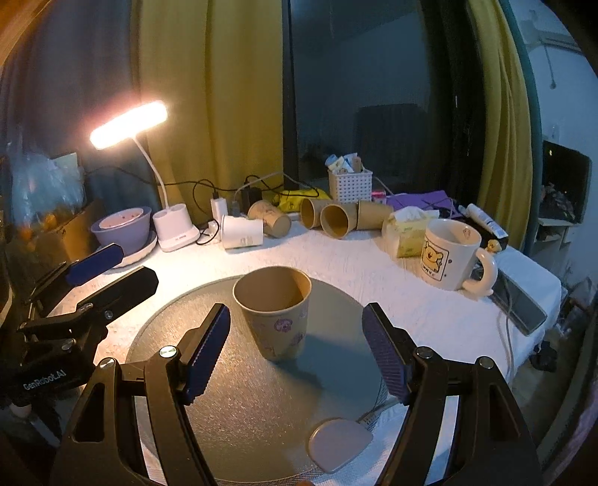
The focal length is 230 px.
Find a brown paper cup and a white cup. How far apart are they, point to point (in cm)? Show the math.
Brown paper cup: at (273, 296), depth ≈ 24.8 cm
White cup: at (451, 248), depth ≈ 27.3 cm
Gap across the image ≈ 25.1 cm
Depth gap = 27.3 - 24.8 = 2.5 cm
Straight-line distance = √(gap across the image² + depth gap²) = √(25.1² + 2.5²) = 25.2 cm
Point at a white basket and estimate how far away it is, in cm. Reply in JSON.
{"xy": [347, 188], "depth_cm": 55.2}
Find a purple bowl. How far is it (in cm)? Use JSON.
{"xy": [129, 235], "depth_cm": 40.5}
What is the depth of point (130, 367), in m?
0.06
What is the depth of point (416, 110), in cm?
84.7
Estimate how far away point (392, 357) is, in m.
0.08
